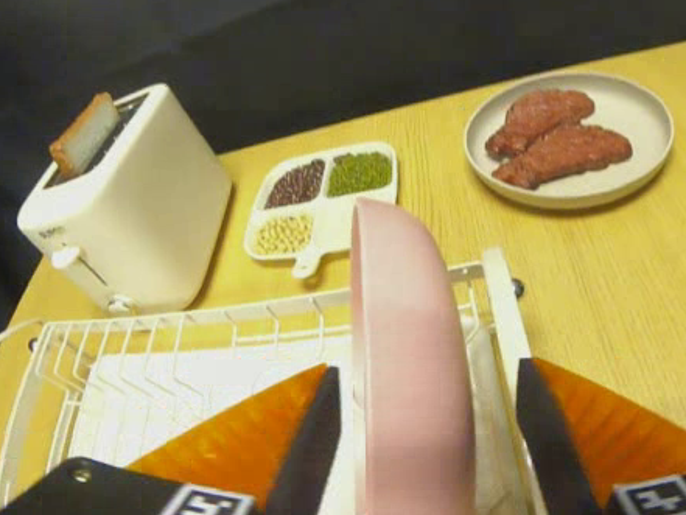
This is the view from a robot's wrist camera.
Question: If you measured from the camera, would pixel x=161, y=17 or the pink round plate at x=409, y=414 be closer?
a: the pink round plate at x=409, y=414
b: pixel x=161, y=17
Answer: a: the pink round plate at x=409, y=414

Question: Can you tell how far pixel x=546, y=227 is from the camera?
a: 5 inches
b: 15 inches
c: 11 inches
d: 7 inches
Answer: b: 15 inches

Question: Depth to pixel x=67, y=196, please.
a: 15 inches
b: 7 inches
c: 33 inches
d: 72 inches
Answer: a: 15 inches

